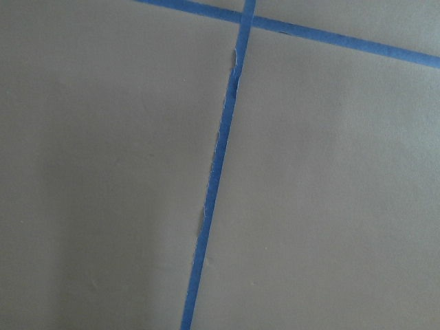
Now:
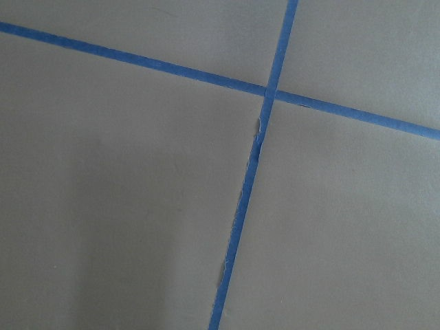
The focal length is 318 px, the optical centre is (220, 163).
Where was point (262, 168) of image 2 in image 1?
[241, 105]
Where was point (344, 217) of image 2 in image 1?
[331, 156]
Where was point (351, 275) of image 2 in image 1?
[339, 217]
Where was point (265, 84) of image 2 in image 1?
[240, 9]
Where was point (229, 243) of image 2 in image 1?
[207, 189]
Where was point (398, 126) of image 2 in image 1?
[390, 52]
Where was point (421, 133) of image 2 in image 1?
[415, 60]
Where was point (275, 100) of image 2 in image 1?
[252, 28]
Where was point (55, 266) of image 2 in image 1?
[21, 221]
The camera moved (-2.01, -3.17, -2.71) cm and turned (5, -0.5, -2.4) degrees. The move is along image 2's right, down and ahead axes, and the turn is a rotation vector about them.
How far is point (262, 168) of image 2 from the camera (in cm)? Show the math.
Same point in image 1: (241, 105)
Lens distortion: small
Corrected for the turn = (241, 105) rotated by (-5, 0.5, 2.4) degrees = (245, 134)
Disparity in y = 134 − 168 = -34 px
Pixels from centre = 134 − 163 = -29 px
Depth = (focal length × move down − pixels from centre × move ahead) / disparity = (318 × (-3.17) − (-29) × (-2.71)) / (-34) = (-1008.06 − 78.59) / (-34) = -1086.65 / (-34) = 32.0 cm
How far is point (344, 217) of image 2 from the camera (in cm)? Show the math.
Same point in image 1: (331, 156)
Lens distortion: small
Corrected for the turn = (331, 156) rotated by (-5, 0.5, 2.4) degrees = (334, 189)
Disparity in y = 189 − 217 = -28 px
Pixels from centre = 189 − 163 = 26 px
Depth = (focal length × move down − pixels from centre × move ahead) / disparity = (318 × (-3.17) − 26 × (-2.71)) / (-28) = (-1008.06 − (-70.46)) / (-28) = -937.6 / (-28) = 33.5 cm
